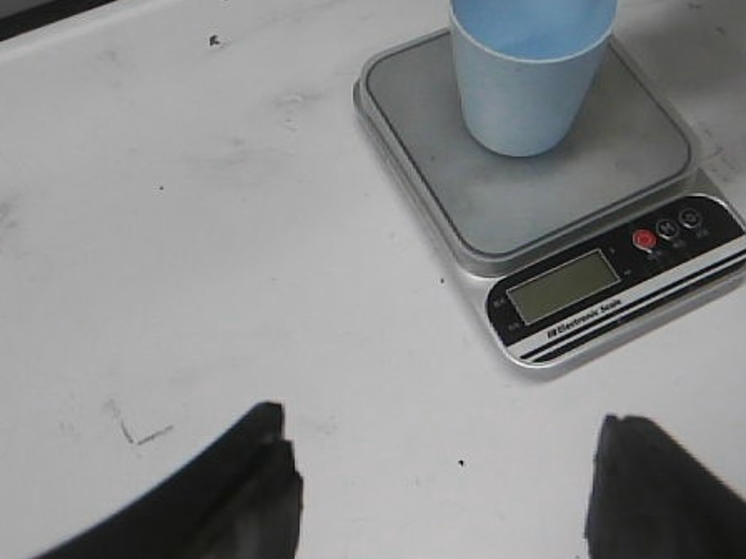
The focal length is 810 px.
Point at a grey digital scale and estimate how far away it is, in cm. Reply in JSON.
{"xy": [593, 240], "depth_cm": 41.1}
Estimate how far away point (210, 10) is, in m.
0.514
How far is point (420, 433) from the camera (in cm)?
38.4
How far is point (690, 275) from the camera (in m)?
0.407
